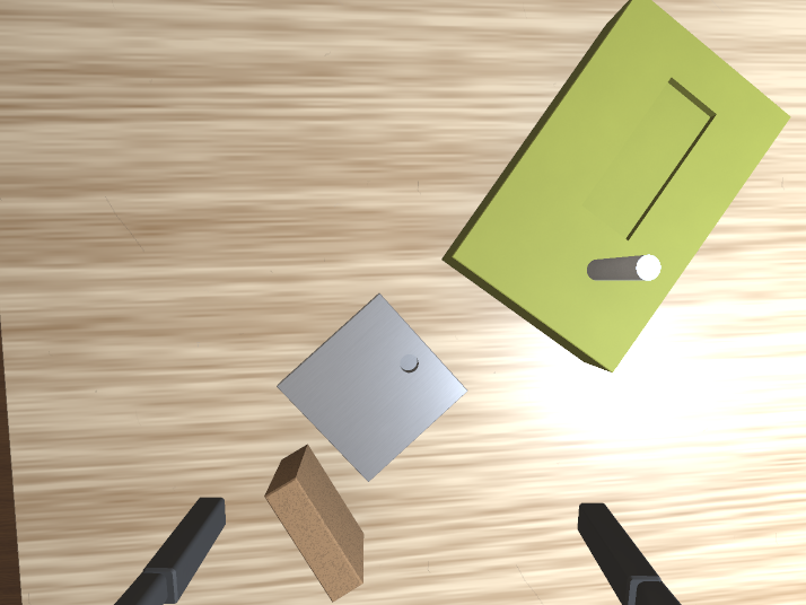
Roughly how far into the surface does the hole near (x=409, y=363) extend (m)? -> 0.007m
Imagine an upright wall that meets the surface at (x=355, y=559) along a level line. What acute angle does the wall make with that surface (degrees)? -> 1°
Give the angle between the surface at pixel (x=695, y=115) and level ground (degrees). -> 1°
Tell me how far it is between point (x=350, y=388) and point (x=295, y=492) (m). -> 0.063m
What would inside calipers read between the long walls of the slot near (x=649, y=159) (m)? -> 0.034m
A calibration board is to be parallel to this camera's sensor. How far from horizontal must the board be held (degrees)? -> 6°
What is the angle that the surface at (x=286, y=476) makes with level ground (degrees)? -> 89°
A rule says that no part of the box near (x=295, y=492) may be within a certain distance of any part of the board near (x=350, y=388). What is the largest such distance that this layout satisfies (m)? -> 0.013m
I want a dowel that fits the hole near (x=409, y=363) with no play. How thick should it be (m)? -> 0.011m
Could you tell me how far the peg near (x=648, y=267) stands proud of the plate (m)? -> 0.043m
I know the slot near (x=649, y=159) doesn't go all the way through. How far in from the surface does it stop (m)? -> 0.004m
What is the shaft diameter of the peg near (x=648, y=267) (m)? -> 0.012m
